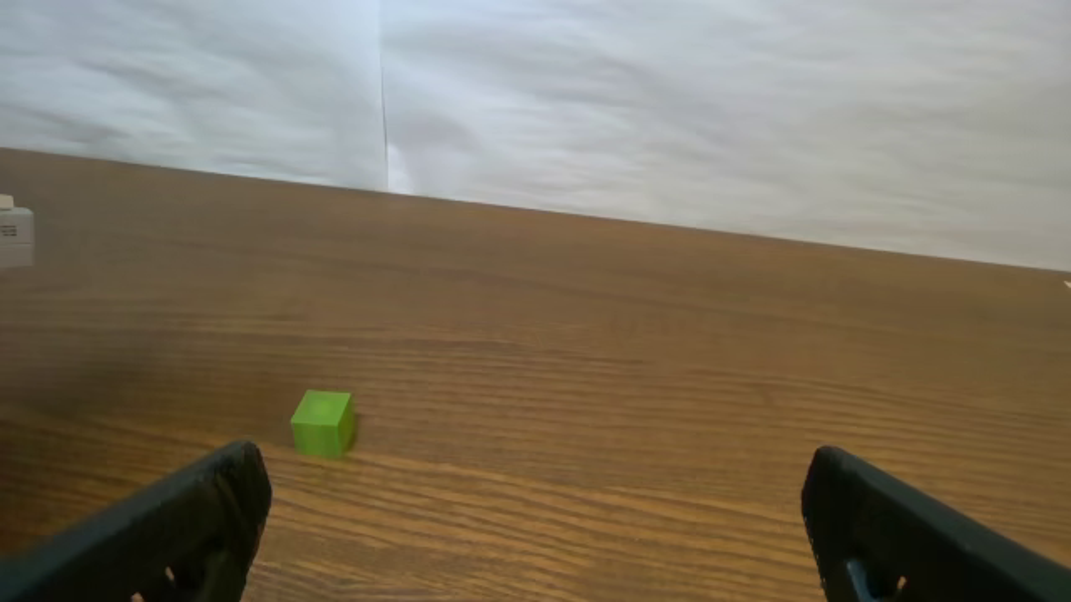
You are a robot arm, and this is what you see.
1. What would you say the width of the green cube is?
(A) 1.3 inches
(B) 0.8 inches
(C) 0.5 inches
A
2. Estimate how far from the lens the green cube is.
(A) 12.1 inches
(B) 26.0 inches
A
